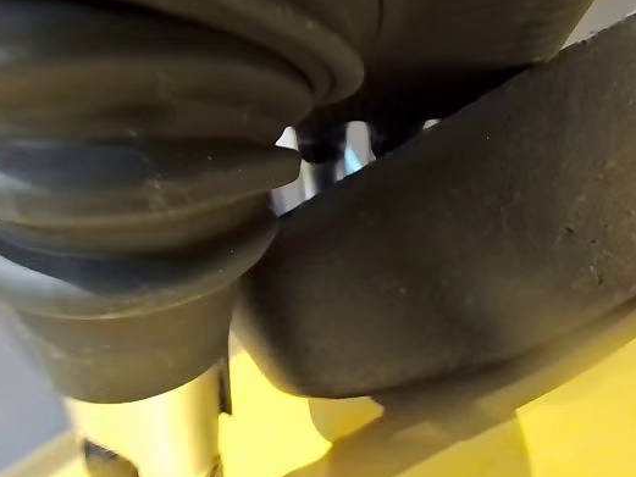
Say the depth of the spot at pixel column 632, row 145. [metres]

0.084

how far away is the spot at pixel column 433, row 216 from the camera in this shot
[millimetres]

87

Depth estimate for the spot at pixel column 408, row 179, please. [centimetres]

8.6

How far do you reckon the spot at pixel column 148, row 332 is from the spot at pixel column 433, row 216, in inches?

2.5

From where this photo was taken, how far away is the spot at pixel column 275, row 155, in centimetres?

6.7

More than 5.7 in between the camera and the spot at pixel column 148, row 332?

no

